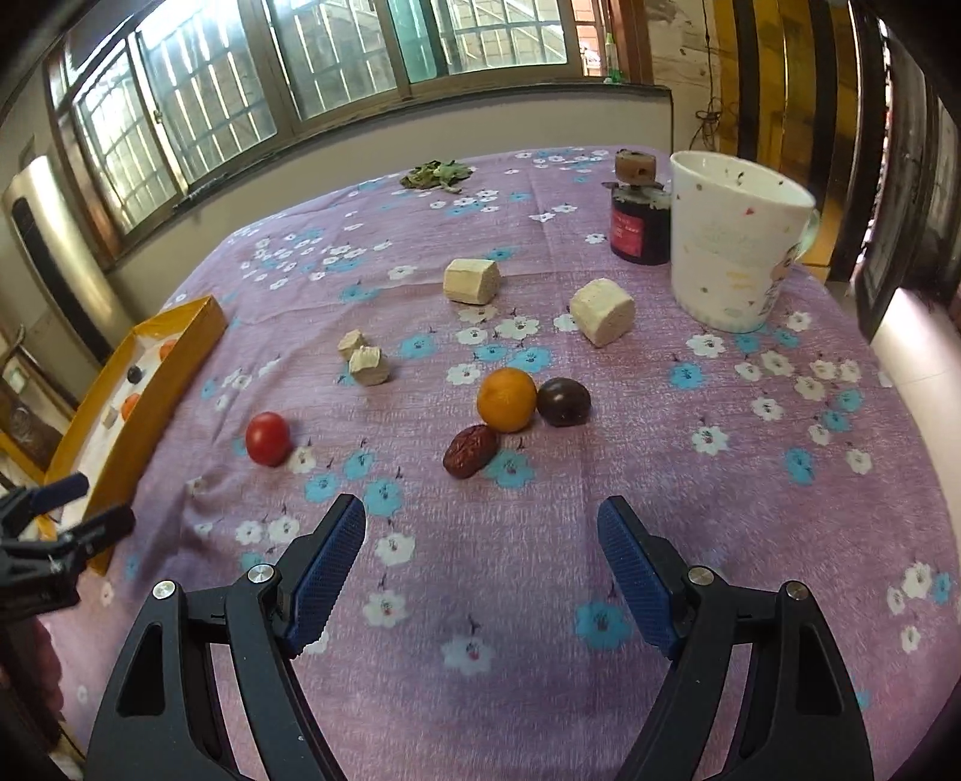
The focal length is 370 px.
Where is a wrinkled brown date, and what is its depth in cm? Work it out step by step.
Location: (475, 446)
Edges: (449, 472), (492, 429)
Span in the image = √((492 − 449)² + (472 − 429)²) = 61 px
Actual span ≈ 3.0 cm
Distance from the camera = focal length × actual span / span in the image = 370 × 3.0 / 61 = 18.2 cm
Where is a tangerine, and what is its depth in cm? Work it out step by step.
Location: (509, 392)
Edges: (493, 428), (520, 370)
Span in the image = √((520 − 493)² + (428 − 370)²) = 64 px
Actual span ≈ 3.1 cm
Distance from the camera = focal length × actual span / span in the image = 370 × 3.1 / 64 = 17.9 cm
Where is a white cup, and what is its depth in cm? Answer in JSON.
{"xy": [742, 220], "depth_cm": 14.3}
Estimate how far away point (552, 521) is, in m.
0.157
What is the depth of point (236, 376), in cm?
27.1
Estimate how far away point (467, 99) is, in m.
0.913
